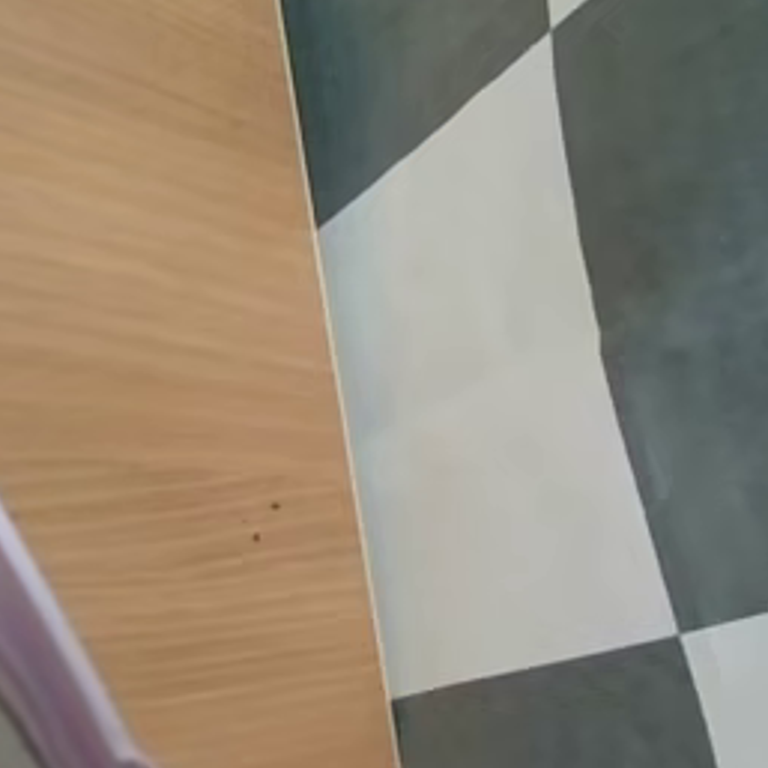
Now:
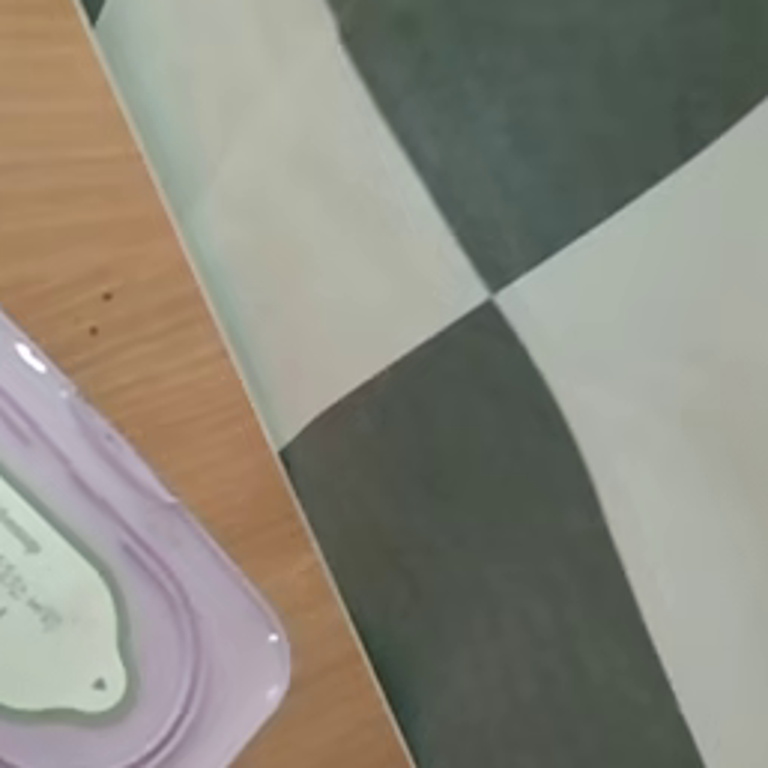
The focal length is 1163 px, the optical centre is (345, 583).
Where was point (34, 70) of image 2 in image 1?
[275, 274]
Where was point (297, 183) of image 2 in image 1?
[492, 455]
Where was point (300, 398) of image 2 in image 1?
[433, 664]
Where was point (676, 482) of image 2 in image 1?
out of view
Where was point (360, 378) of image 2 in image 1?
[505, 661]
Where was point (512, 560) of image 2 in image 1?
out of view
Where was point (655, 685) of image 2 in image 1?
out of view
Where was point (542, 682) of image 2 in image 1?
out of view
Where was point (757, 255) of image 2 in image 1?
out of view
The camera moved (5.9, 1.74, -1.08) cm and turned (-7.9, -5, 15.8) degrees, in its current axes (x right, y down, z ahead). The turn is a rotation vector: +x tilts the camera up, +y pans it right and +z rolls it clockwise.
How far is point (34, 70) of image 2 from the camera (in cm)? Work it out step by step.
In image 1: (275, 274)
Lens distortion: small
With the camera's turn undone = (275, 274) rotated by (7.9, 5, -15.8) degrees = (267, 117)
Disparity in x = 267 − 34 = 233 px
Pixels from centre = 267 − 345 = -78 px
Depth = (focal length × move right − pixels from centre × move ahead) / disparity = (1163 × 5.9 − (-78) × (-1.08)) / 233 = (6861.7 − 84.24) / 233 = 6777.46 / 233 = 29.1 cm
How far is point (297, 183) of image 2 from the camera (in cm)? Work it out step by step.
In image 1: (492, 455)
Lens distortion: small
With the camera's turn undone = (492, 455) rotated by (7.9, 5, -15.8) degrees = (536, 237)
Disparity in x = 536 − 297 = 239 px
Pixels from centre = 536 − 345 = 191 px
Depth = (focal length × move right − pixels from centre × move ahead) / disparity = (1163 × 5.9 − 191 × (-1.08)) / 239 = (6861.7 − (-206.28)) / 239 = 7067.98 / 239 = 29.6 cm
